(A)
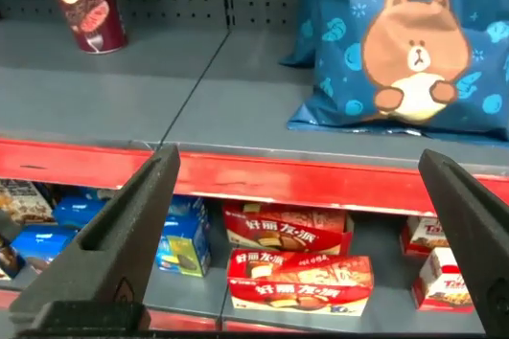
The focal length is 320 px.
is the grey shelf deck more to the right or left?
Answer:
Right.
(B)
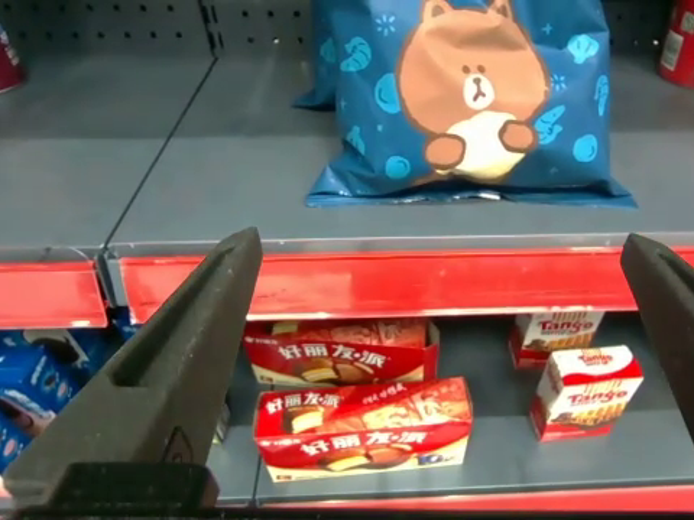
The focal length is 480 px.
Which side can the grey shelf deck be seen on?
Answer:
Left.
